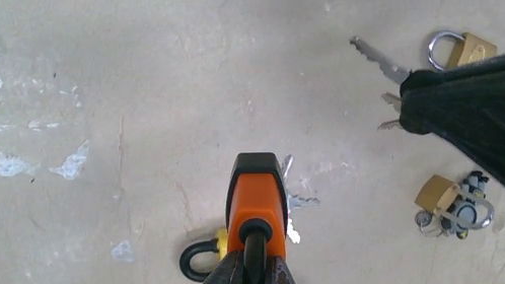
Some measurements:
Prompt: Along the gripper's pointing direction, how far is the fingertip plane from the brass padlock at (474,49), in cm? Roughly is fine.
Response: Around 22 centimeters forward.

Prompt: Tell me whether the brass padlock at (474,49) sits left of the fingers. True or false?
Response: false

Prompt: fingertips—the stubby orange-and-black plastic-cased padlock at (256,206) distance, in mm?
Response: About 20 millimeters straight-line.

